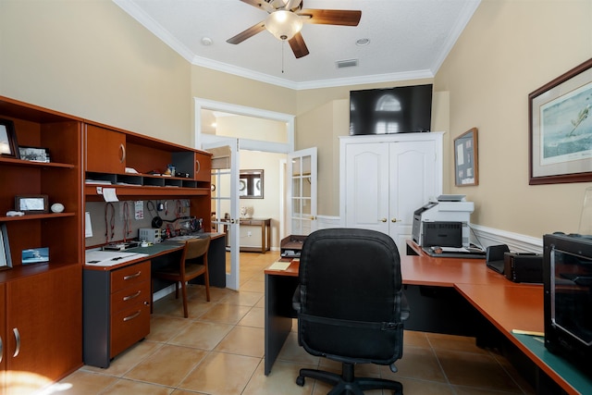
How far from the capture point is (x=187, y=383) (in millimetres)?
1861

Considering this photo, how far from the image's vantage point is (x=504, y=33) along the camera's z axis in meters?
2.14

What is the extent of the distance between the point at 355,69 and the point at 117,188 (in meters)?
3.66

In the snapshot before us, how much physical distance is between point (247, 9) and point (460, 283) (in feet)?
10.6

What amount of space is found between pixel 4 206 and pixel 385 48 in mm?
4227

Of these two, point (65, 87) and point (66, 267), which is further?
point (65, 87)

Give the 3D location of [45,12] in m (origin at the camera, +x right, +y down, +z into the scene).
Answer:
(-1.99, -1.47, 2.06)

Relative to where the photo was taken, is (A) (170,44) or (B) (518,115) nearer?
(B) (518,115)

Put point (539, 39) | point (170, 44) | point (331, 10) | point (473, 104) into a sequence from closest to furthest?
point (539, 39)
point (331, 10)
point (473, 104)
point (170, 44)

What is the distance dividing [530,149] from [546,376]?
1.40 m

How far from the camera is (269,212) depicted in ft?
20.0

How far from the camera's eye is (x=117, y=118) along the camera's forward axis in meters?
2.70

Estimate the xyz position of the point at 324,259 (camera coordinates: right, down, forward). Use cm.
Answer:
(15, 33, 139)

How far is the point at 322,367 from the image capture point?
6.74 feet

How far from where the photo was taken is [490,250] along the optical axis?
1.95 metres

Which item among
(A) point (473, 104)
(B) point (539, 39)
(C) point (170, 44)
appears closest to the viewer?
(B) point (539, 39)

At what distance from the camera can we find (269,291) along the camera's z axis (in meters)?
1.97

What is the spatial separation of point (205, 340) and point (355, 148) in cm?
310

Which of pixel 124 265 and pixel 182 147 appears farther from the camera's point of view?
pixel 182 147

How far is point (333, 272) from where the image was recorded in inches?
54.4

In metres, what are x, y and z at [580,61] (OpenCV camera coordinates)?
(1.58, -0.75, 1.44)

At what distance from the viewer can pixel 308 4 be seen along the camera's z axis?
2.76 meters

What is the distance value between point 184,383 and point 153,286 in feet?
5.37
